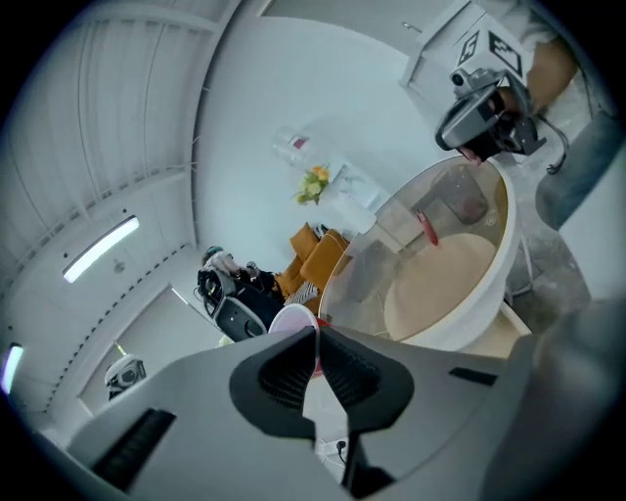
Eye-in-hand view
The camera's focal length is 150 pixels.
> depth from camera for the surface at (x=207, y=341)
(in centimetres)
221.9
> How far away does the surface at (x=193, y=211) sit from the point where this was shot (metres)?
2.339
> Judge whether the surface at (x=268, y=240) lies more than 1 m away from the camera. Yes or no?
Yes
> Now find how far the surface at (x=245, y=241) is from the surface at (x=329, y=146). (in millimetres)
1801
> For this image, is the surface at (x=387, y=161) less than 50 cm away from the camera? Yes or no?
No
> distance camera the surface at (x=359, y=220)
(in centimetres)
55.7
